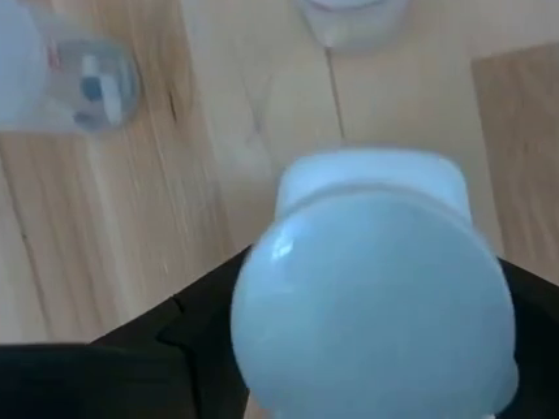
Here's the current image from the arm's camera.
How far are the gripper fingertips from the labelled bottle (inches)? Answer: roughly 1.8 inches
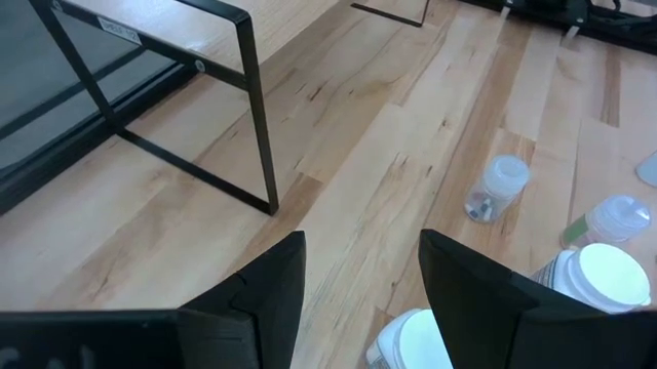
How far are the gripper fingertips from the white cap at (411, 338) (inches)? Answer: roughly 3.6 inches
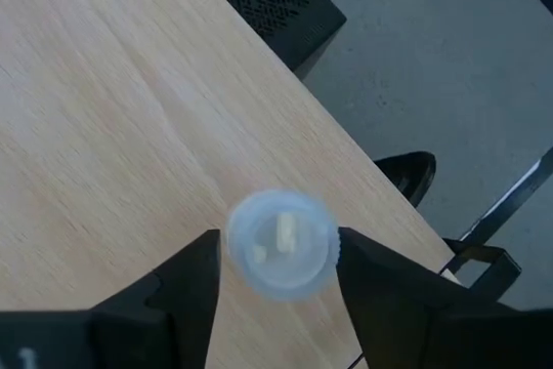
How far are the gripper fingertips from the bluish cap at (282, 244) (inches)? Answer: roughly 0.6 inches
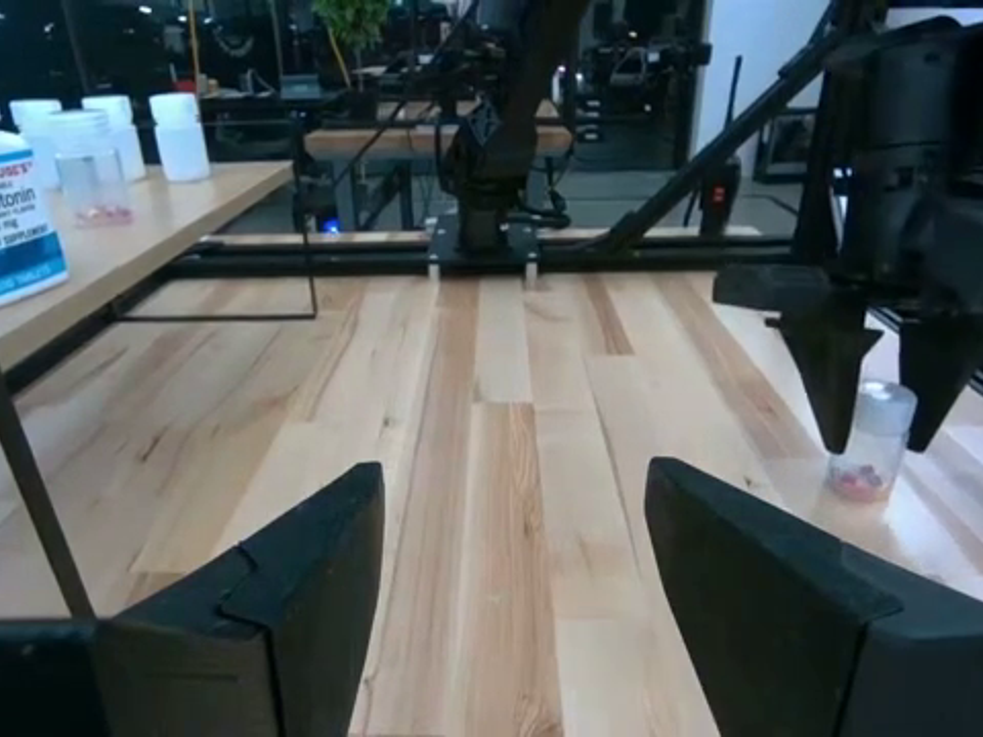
How far are the gripper fingertips from the bottle (inches)? Answer: roughly 13.0 inches
